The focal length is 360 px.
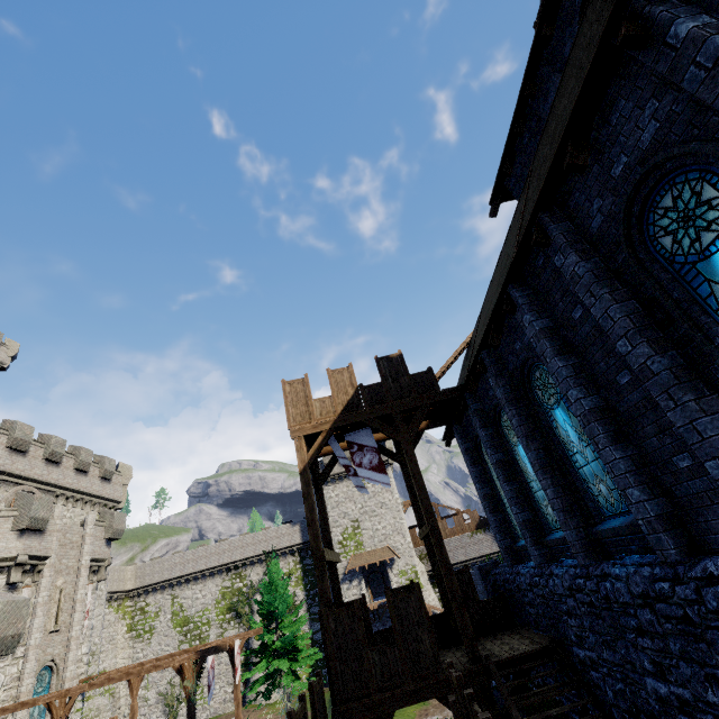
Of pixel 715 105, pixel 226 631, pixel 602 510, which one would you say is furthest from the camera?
pixel 226 631

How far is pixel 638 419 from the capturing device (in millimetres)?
6219

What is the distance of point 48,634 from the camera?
20828 millimetres

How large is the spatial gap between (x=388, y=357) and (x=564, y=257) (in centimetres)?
902

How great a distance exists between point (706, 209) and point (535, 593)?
1127cm

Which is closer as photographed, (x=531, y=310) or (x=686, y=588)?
(x=686, y=588)

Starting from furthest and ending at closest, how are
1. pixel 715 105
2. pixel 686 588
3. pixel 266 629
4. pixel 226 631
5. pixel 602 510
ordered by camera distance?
pixel 226 631 > pixel 266 629 > pixel 602 510 > pixel 686 588 > pixel 715 105

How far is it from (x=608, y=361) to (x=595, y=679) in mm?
7478

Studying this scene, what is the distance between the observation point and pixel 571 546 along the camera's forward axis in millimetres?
8641

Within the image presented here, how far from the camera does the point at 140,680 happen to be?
21844 millimetres

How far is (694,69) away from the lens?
378cm

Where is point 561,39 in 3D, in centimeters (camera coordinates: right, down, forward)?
(537, -852, 958)

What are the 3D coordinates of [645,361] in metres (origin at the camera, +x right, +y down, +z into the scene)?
(4.19, 0.02, 5.27)

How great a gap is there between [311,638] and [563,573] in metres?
41.5

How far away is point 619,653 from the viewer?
7398 millimetres

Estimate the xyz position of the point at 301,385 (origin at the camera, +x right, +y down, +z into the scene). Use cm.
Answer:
(-235, 107, 1459)

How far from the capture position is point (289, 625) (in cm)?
2472

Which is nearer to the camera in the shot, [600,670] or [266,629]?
[600,670]

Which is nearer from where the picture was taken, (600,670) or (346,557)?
(600,670)

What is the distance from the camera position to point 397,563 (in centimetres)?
4069

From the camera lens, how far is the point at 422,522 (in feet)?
47.0

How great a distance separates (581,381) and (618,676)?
6196 millimetres

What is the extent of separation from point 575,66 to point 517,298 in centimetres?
426
